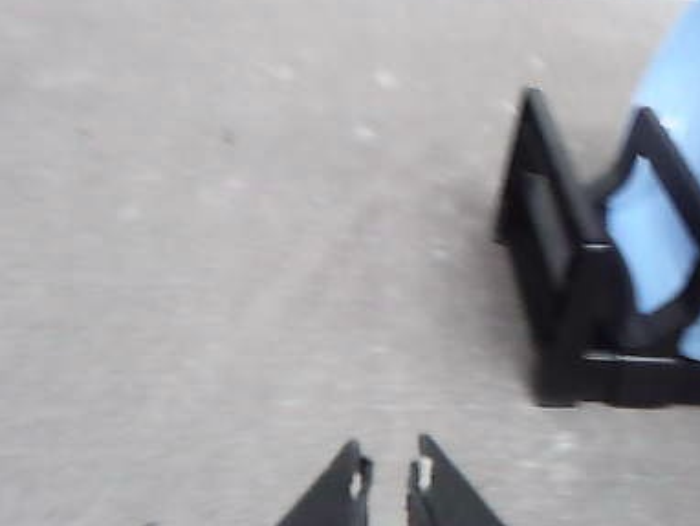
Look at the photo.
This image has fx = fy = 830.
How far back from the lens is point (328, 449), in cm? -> 30.2 centimetres, roughly.
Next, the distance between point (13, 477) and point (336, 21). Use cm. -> Estimated: 42.5 centimetres.
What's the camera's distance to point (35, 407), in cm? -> Somewhere near 31.0 centimetres.
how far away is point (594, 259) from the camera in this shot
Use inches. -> About 11.2 inches.
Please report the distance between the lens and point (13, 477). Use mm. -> Approximately 285 millimetres.
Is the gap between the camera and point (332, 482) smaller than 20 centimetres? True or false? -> True
